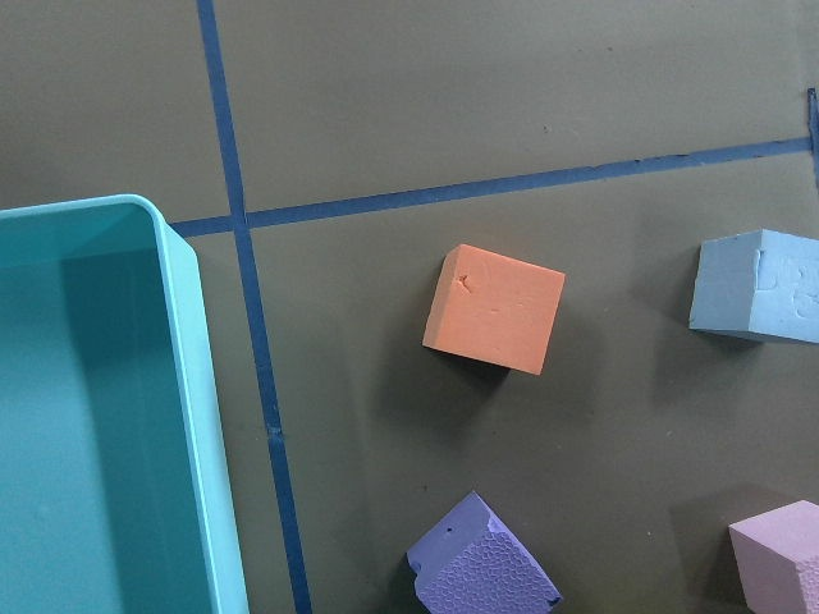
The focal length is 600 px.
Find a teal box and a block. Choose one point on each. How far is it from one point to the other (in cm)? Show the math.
Teal box: at (118, 523), depth ≈ 36.1 cm
Block: at (495, 301), depth ≈ 33.3 cm
Difference in the image plane ≈ 26.2 cm
Depth difference = 36.1 - 33.3 = 2.8 cm
Straight-line distance = √(difference in the image plane² + depth difference²) = √(26.2² + 2.8²) = 26.3 cm
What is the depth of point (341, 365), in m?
0.380
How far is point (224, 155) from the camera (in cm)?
37.3
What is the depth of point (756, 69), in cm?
41.5
